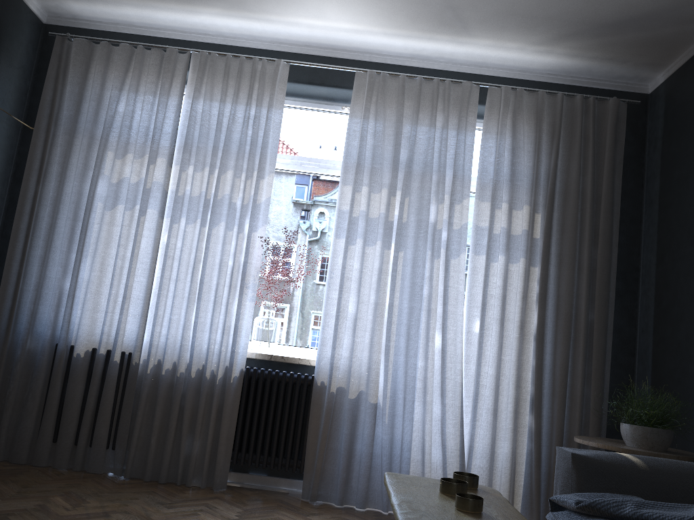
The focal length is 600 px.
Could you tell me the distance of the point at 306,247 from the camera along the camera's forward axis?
4.24m

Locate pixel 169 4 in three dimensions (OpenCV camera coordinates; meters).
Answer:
(-1.16, -1.73, 3.92)

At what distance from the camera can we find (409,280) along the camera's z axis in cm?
381

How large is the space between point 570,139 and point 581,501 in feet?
8.19

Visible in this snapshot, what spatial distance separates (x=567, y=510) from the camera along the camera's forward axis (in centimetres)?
233

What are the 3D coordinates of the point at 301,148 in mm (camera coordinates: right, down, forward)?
(-327, -877, 4354)

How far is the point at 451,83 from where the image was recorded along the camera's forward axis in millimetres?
4023

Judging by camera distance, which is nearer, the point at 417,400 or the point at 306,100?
the point at 417,400

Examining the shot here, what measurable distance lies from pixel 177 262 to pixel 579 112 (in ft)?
9.15

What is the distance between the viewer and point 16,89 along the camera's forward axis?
4039 mm

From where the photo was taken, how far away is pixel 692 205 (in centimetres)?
348

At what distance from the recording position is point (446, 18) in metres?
3.70

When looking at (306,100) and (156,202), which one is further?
(306,100)

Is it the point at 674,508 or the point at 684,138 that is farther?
the point at 684,138

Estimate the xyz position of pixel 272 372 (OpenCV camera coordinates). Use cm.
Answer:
(-47, 65, 380)

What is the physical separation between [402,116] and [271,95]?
876mm

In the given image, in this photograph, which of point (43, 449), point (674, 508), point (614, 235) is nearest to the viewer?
point (674, 508)

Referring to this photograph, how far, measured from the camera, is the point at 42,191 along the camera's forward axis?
12.9 ft

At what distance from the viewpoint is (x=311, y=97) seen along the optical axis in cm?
441

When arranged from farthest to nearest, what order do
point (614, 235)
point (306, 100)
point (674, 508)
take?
point (306, 100)
point (614, 235)
point (674, 508)

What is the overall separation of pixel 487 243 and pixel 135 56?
2641 mm

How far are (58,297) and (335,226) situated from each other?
5.92 ft

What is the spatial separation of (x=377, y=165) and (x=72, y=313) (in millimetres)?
2159
